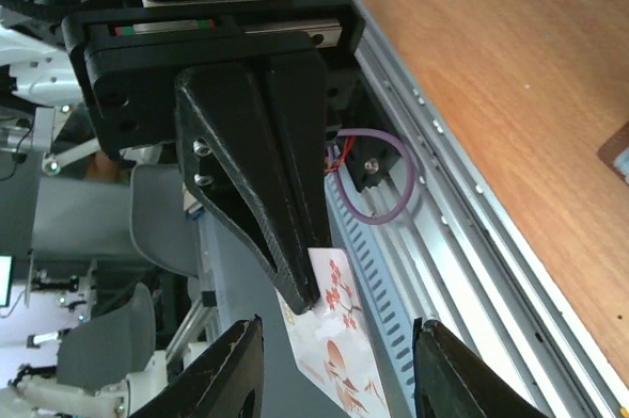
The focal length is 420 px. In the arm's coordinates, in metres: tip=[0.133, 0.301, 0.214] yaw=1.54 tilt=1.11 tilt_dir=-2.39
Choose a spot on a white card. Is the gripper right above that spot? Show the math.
White card: pixel (330, 336)
Where the gripper would land: (375, 338)
Offset right in the picture ≈ -0.026 m
Offset up in the picture ≈ -0.002 m
Picture right, in the arm's axes = (cos(yaw), sin(yaw)) = (cos(1.54), sin(1.54)) = (0.031, 1.000)
Picture up, in the arm's axes = (-sin(yaw), cos(yaw)) = (-1.000, 0.031)
Move = offset right · picture right + offset up · picture up = -0.026 · (0.031, 1.000) + (-0.002) · (-1.000, 0.031) = (0.001, -0.026) m
Target = tip + move = (0.133, 0.301) + (0.001, -0.026) = (0.134, 0.275) m
Length of the move = √(0.001² + (-0.026)²) = 0.026 m
Lined up (within 0.02 m)? 0.026 ≥ 0.02, so no
